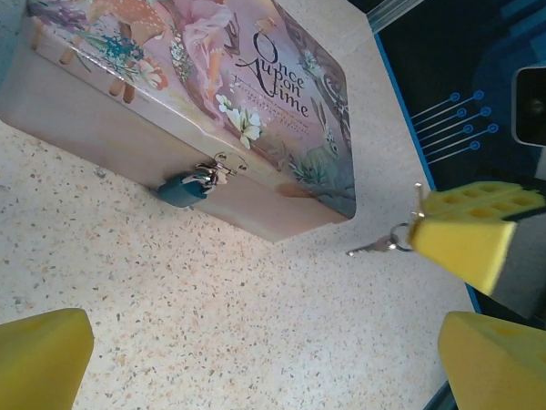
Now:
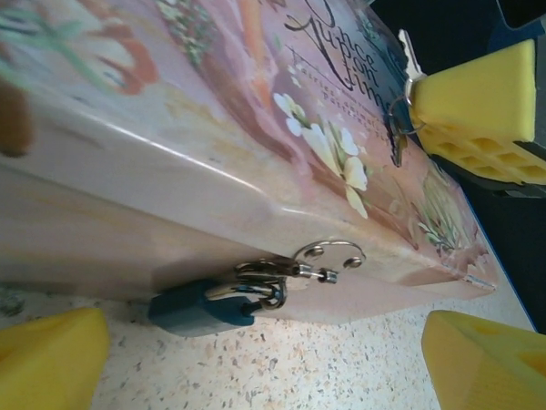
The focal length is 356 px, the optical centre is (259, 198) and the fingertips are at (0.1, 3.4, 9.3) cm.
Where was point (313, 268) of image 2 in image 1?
[224, 166]
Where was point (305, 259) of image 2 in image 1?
[219, 159]
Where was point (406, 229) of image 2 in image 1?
[276, 161]
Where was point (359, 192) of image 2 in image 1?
[250, 139]
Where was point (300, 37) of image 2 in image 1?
[243, 70]
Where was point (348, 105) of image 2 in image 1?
[264, 103]
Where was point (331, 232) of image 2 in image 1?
[228, 148]
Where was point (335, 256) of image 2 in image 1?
[233, 161]
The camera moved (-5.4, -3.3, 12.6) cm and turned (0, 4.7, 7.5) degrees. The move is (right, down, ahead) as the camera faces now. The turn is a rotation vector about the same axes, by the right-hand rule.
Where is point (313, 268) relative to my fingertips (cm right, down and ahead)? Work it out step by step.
In image 1: (224, 166)
Lens distortion: small
With the camera's turn undone = (224, 166) rotated by (0, -4.7, -7.5) degrees = (190, 172)
Shift in x = 190 - 313 = -123 px
Pixels from centre = 190 - 259 = -69 px
Depth = (focal length · move right - pixels from centre · move ahead) / shift = (356 · (-5.4) - (-69) · 12.6) / (-123) = (-1922.4 - (-869.4)) / (-123) = -1053 / (-123) = 8.6 cm
Right of the camera = (x - centre x) · depth / focal length = (313 - 259) · 8.6 / 356 = 1.3 cm
Down from the camera = (y - centre y) · depth / focal length = (268 - 198) · 8.6 / 356 = 1.7 cm
From the fingertips = (right, down, depth) - fingertips = (1.3, 1.7, 8.6) - (0.1, 3.4, 9.3) = (1.2, -1.7, -0.7) cm
Between the fingers? no
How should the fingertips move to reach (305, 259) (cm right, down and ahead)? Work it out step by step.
In image 1: (219, 159)
Lens distortion: small
With the camera's turn undone = (219, 159) rotated by (0, -4.7, -7.5) degrees = (184, 166)
Shift in x = 184 - 305 = -121 px
Pixels from centre = 184 - 259 = -75 px
Depth = (focal length · move right - pixels from centre · move ahead) / shift = (356 · (-5.4) - (-75) · 12.6) / (-121) = (-1922.4 - (-945)) / (-121) = -977.4 / (-121) = 8.1 cm
Right of the camera = (x - centre x) · depth / focal length = (305 - 259) · 8.1 / 356 = 1.0 cm
Down from the camera = (y - centre y) · depth / focal length = (259 - 198) · 8.1 / 356 = 1.4 cm
From the fingertips = (right, down, depth) - fingertips = (1.0, 1.4, 8.1) - (0.1, 3.4, 9.3) = (0.9, -2.0, -1.2) cm
Between the fingers? no
